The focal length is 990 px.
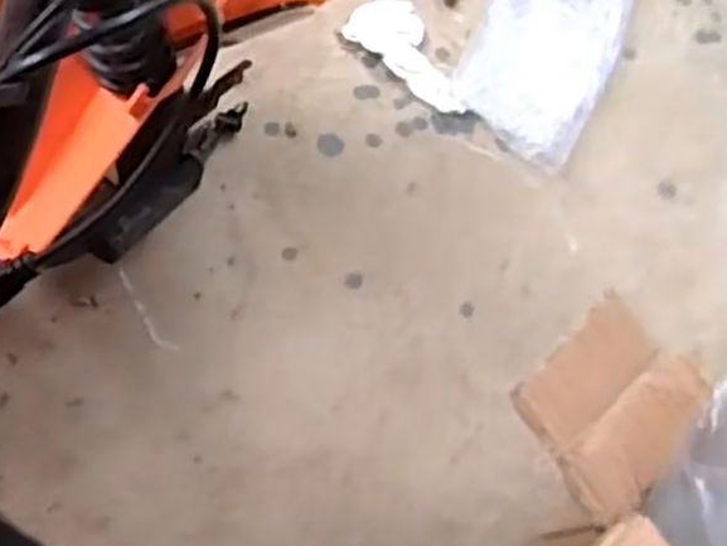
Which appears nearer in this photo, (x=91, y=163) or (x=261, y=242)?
(x=91, y=163)

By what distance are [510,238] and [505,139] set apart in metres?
0.087

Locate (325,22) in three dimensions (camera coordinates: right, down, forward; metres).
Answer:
(-0.035, -0.216, 0.862)

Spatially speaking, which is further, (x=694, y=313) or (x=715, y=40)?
(x=715, y=40)

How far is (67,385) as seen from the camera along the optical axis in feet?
2.270

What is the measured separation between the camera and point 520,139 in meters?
0.844

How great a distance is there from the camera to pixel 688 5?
0.956 meters

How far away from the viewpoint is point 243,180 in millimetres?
791

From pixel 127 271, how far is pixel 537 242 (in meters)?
0.325

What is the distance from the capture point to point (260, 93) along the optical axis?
32.29 inches

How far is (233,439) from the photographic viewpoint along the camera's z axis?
70.3 cm

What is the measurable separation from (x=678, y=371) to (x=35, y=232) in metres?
0.390

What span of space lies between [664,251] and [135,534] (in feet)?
1.553

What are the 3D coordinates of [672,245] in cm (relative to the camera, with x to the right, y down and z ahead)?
(24.0, -2.2, 85.2)

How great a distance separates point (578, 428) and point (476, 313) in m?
0.198

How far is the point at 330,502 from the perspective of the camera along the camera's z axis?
704 millimetres

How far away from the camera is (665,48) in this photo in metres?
0.915

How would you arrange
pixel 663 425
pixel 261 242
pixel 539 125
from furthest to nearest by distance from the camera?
1. pixel 539 125
2. pixel 261 242
3. pixel 663 425

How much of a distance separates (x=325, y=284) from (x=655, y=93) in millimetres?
335

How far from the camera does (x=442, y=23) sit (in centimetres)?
89.3

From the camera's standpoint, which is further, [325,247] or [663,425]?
[325,247]

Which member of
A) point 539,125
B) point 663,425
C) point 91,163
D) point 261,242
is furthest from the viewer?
point 539,125

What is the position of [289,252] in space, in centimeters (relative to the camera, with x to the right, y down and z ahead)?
(-5.9, -1.6, 77.4)
